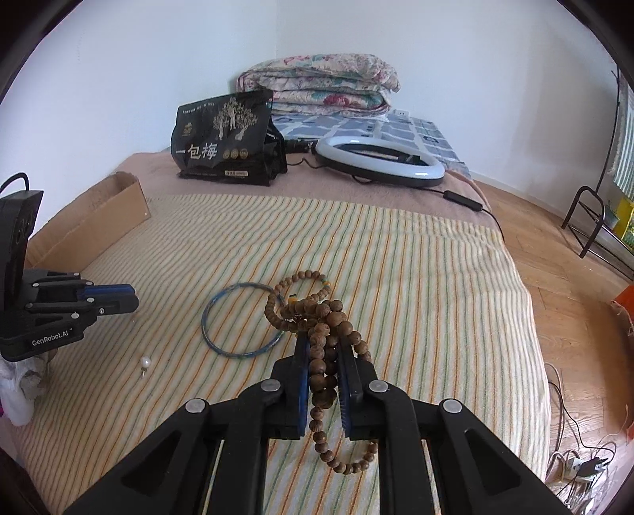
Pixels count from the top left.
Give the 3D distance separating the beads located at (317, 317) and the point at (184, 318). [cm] A string stretched from the beads located at (317, 317) to the point at (184, 318) would measure 13.1 centimeters.
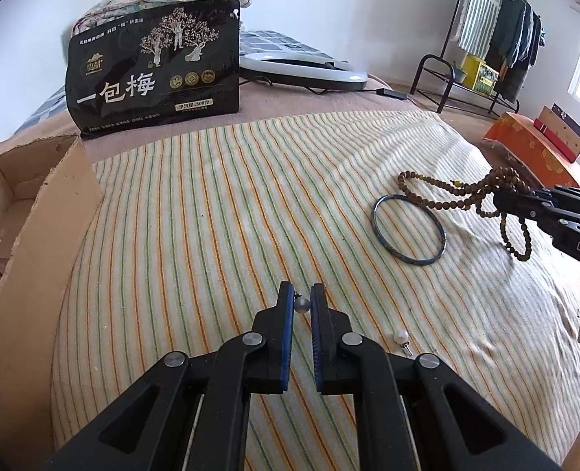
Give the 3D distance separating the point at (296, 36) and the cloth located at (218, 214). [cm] A string stretched from the point at (296, 36) to the cloth located at (218, 214) would measure 162.7 centimeters.
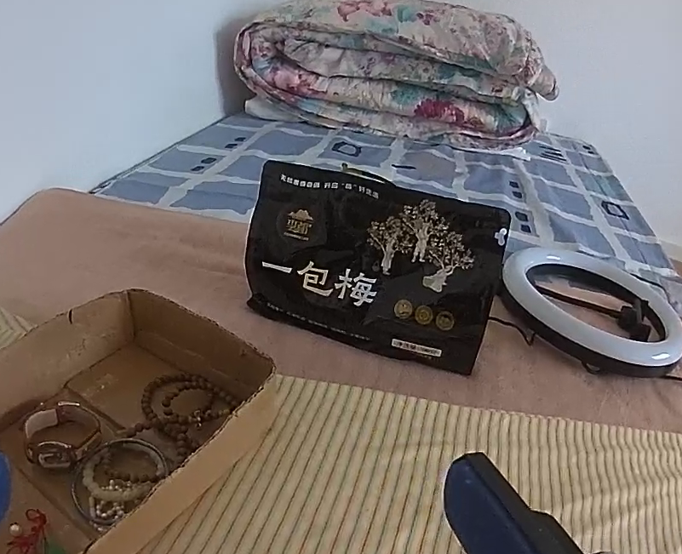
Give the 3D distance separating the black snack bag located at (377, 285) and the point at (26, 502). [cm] A string stretched from the black snack bag located at (377, 285) to the point at (26, 502) would measure 34.0 centimeters.
